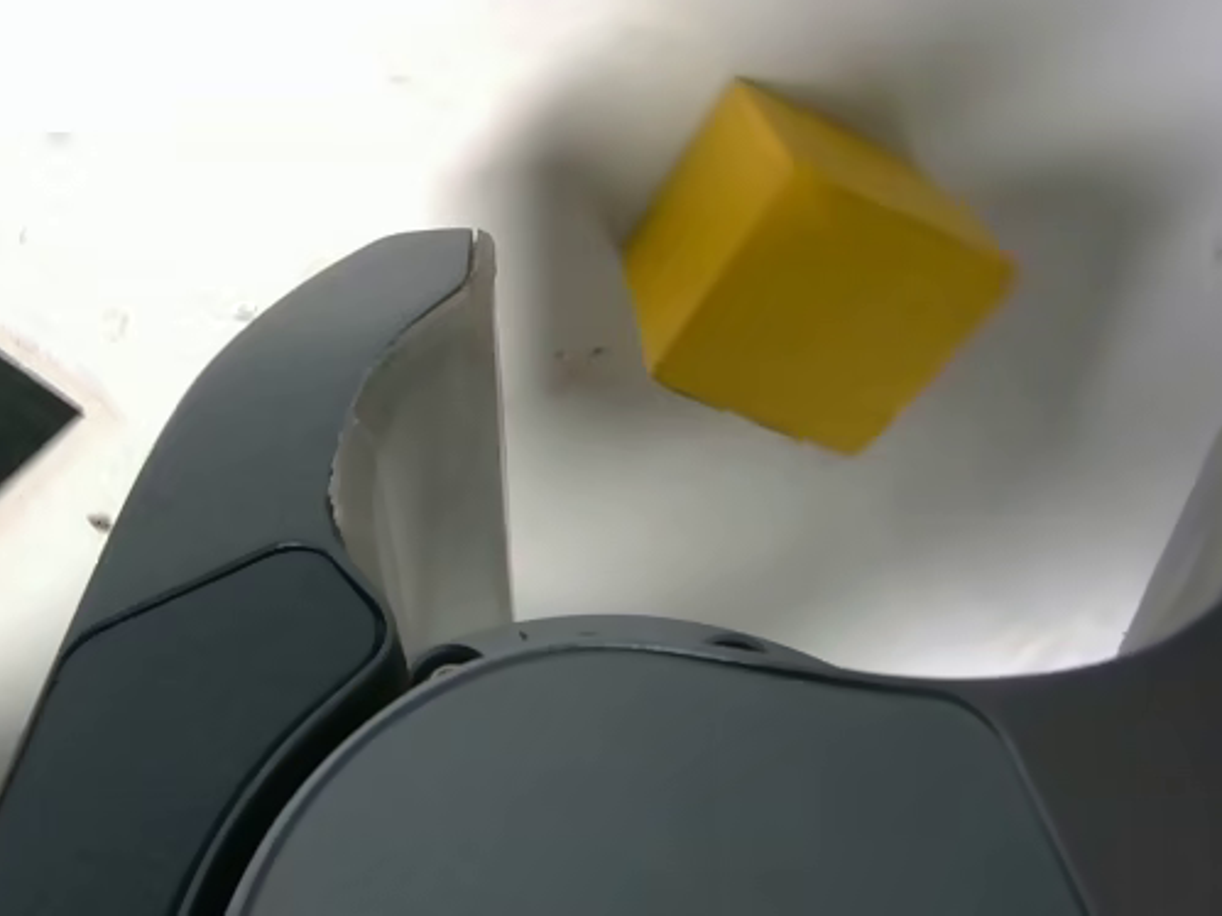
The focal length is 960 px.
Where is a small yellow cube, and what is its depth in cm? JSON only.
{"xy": [814, 265], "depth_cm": 13.8}
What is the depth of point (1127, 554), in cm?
22.4
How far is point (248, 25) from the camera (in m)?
0.159
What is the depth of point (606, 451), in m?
0.207
